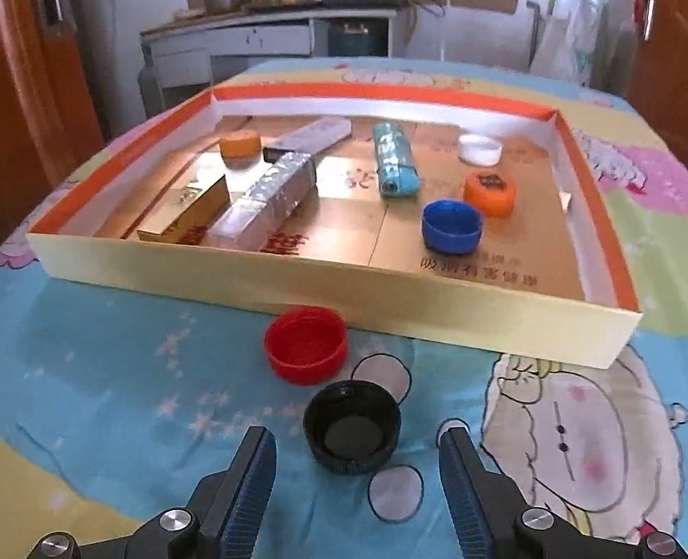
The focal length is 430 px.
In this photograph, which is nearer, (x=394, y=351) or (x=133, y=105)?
(x=394, y=351)

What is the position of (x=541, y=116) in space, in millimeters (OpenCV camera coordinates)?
(151, -131, 290)

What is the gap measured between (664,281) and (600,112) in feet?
1.047

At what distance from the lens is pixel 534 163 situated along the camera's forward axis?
269 millimetres

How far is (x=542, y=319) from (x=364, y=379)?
6.8cm

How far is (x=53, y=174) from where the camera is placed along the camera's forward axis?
30.9cm

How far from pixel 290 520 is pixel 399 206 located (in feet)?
0.554

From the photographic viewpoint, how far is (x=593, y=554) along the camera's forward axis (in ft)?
0.192

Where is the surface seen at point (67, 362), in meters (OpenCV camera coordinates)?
(-0.127, 0.034, 0.163)

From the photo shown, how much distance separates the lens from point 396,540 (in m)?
0.106

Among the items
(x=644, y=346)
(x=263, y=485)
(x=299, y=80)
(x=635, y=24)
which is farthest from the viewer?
(x=635, y=24)

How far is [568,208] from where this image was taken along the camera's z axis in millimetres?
228

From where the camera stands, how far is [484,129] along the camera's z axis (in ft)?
1.014

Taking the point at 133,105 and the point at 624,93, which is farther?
the point at 133,105

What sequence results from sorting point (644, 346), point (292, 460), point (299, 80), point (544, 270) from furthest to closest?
point (299, 80) → point (544, 270) → point (644, 346) → point (292, 460)

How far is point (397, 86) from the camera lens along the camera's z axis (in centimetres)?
31.3

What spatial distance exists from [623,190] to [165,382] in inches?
12.26

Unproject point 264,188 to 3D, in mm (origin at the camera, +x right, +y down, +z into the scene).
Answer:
(-41, -48, 215)

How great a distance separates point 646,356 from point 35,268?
338mm

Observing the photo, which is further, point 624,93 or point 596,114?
point 624,93

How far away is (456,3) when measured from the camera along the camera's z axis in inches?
67.62

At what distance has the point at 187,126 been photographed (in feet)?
1.073
